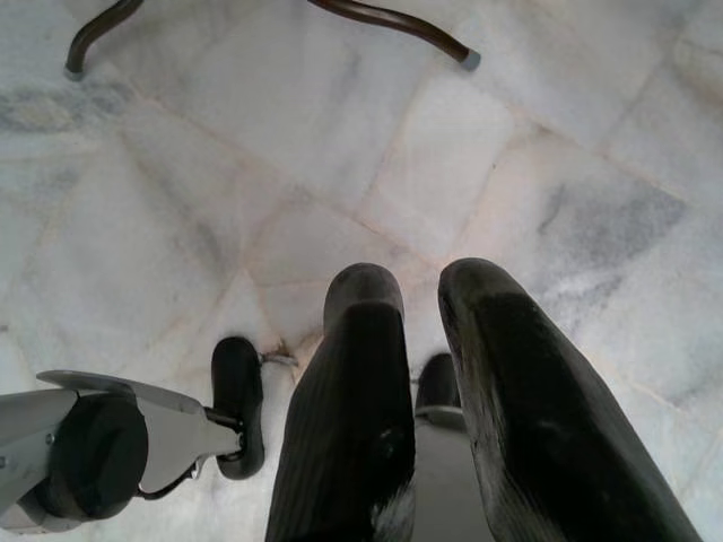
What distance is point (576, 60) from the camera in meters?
0.65

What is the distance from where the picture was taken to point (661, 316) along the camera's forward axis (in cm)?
61.4

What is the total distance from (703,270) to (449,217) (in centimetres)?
35.5

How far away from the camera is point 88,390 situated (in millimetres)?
333

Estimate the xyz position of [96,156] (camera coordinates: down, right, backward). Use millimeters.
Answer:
(-174, -414, -715)

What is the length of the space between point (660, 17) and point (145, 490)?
2.852ft

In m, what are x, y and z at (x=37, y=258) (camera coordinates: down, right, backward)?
(-0.012, -0.506, -0.713)

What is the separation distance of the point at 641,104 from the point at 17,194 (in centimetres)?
96.5

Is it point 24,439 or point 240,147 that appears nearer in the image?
point 24,439

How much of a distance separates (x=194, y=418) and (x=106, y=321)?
1.094 ft

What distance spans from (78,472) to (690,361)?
0.71 metres

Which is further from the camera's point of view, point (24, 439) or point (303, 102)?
point (303, 102)

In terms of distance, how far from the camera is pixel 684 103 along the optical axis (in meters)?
0.63

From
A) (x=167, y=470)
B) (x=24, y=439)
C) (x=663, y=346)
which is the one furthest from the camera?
(x=663, y=346)

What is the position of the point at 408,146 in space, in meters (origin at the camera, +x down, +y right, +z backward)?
(-0.176, 0.075, -0.664)

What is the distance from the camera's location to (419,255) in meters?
0.65

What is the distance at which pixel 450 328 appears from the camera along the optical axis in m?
0.09

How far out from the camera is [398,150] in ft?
2.18

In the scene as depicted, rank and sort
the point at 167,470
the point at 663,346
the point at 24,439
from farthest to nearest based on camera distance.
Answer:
the point at 663,346 → the point at 167,470 → the point at 24,439

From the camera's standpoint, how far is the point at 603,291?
623 millimetres

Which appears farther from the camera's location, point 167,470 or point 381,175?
point 381,175

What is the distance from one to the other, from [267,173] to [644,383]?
0.61 metres

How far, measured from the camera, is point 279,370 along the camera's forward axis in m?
0.66
